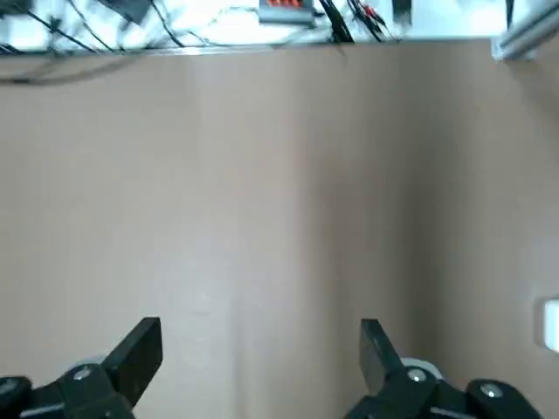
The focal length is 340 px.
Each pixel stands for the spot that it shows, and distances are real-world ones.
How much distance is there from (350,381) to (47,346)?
1.742 ft

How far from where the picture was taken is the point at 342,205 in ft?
1.941

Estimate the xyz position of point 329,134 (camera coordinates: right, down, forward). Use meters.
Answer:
(0.085, -0.139, 0.591)

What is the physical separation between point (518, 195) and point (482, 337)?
260mm

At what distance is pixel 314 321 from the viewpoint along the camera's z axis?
0.591 metres

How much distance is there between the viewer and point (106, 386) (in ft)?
0.298

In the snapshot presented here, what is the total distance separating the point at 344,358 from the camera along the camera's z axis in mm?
592

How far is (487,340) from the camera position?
596 mm

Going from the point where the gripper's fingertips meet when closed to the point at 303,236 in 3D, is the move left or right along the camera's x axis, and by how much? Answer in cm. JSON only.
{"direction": "right", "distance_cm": 4.7}

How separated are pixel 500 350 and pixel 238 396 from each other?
471 millimetres

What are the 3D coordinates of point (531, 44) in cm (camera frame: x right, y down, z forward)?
(38.8, -26.3, 52.1)

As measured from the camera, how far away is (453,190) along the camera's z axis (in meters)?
0.595

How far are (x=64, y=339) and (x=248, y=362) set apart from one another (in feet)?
1.057

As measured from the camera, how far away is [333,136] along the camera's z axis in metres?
0.591

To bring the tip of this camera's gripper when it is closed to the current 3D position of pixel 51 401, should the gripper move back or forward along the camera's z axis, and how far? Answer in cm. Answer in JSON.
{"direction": "back", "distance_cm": 6.6}

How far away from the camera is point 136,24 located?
58.4 centimetres

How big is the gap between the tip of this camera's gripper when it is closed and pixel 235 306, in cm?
45.2

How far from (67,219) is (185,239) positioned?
0.207 meters

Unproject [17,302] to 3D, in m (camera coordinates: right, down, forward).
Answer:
(-0.455, 0.153, 0.581)

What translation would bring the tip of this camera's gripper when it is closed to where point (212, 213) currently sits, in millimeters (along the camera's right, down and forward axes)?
(-110, -52, 431)

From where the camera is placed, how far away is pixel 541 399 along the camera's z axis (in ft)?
1.963

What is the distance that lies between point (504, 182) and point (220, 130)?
1.670 feet
